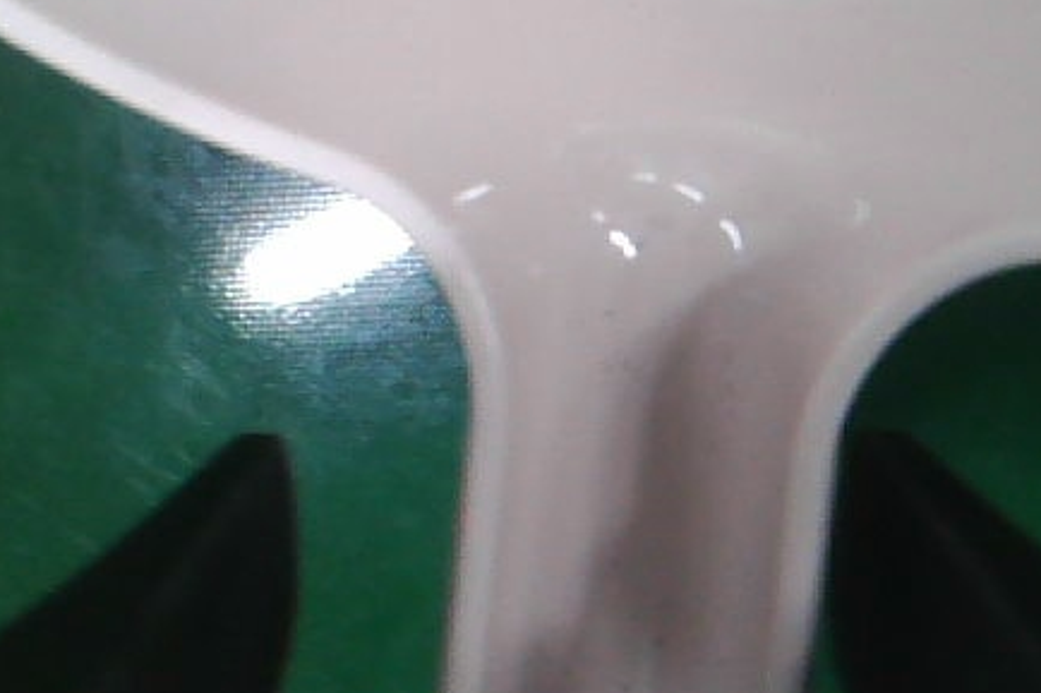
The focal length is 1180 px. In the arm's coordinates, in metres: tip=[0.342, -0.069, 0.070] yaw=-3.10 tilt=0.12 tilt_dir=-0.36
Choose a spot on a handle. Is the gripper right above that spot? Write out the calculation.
Handle: pixel (641, 605)
Going straight down, the gripper lands at: (572, 512)
Gap right in the image: about 0.007 m
Gap up in the image: about 0.006 m (measured parallel to the ground, though from here the point appears below the landing spot)
Image right, in the arm's axes = (cos(yaw), sin(yaw)) = (cos(-3.10), sin(-3.10)) = (-0.999, -0.042)
Image up, in the arm's axes = (-sin(yaw), cos(yaw)) = (0.042, -0.999)
Move = gap right * image right + gap up * image up = 0.007 * (-0.999, -0.042) + 0.006 * (0.042, -0.999) = (-0.007, -0.006) m
New position = tip + move = (0.342, -0.069) + (-0.007, -0.006) = (0.335, -0.075) m
Length of the move = sqrt((-0.007)^2 + (-0.006)^2) = 0.009 m
Lined up (within 0.02 m)? 0.009 < 0.02, so yes
